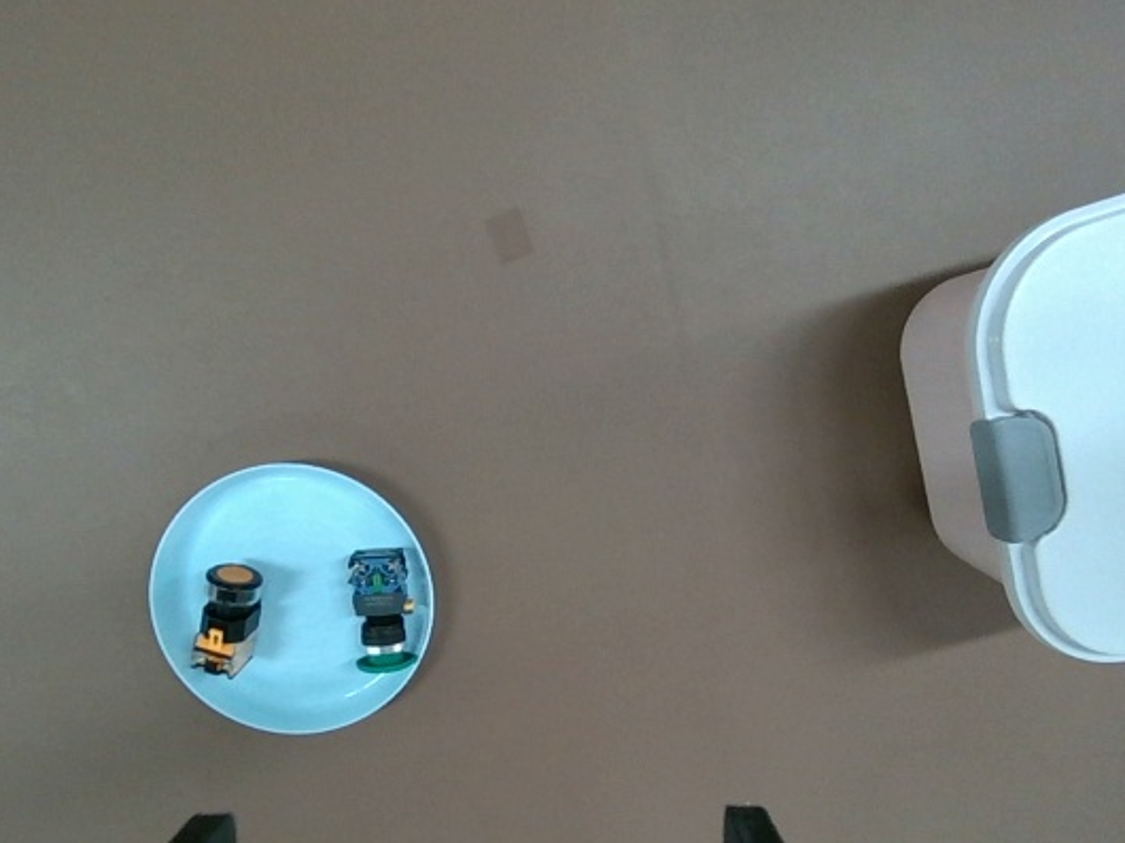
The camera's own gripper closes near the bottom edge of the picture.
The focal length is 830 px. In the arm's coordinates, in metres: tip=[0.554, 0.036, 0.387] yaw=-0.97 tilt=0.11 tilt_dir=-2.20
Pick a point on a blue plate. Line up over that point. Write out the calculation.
Blue plate: at (291, 521)
Spot straight below the gripper: (499, 493)
Error right in the picture ≈ -0.137 m
Error up in the picture ≈ -0.014 m
Picture right, in the arm's axes = (cos(yaw), sin(yaw)) = (cos(-0.97), sin(-0.97)) = (0.565, -0.825)
Picture up, in the arm's axes = (-sin(yaw), cos(yaw)) = (0.825, 0.565)
Move = error right × picture right + error up × picture up = -0.137 × (0.565, -0.825) + (-0.014) × (0.825, 0.565) = (-0.089, 0.105) m
New position = tip + move = (0.554, 0.036) + (-0.089, 0.105) = (0.465, 0.141) m
Distance to move = √((-0.089)² + 0.105²) = 0.138 m
Lined up already (within 0.02 m)? 0.138 ≥ 0.02, so no
